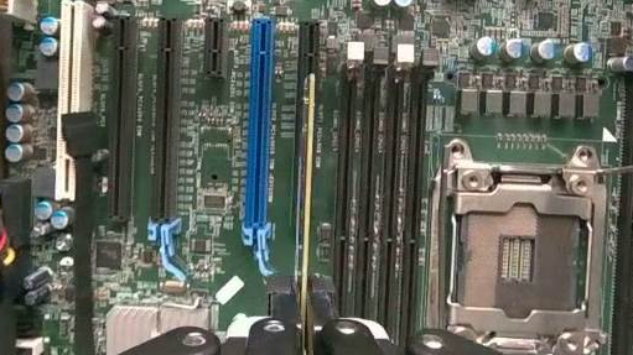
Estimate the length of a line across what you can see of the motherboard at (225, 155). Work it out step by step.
Actual size ≈ 27.1 cm
Edge pixels: (6, 153), (619, 159)
Size in pixels = √((619 − 6)² + (159 − 153)²) = 613 px
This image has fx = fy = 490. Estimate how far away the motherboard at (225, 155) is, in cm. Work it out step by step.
Distance from the camera = focal length × actual size ÷ size in pixels = 490 × 27.1 ÷ 613 = 21.7 cm
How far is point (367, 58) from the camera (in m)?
0.207
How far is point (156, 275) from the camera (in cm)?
22.2
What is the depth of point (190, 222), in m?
0.221
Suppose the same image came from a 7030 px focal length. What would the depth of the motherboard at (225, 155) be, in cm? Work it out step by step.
Distance from the camera = focal length × actual size ÷ size in pixels = 7030 × 27.1 ÷ 613 = 310.8 cm
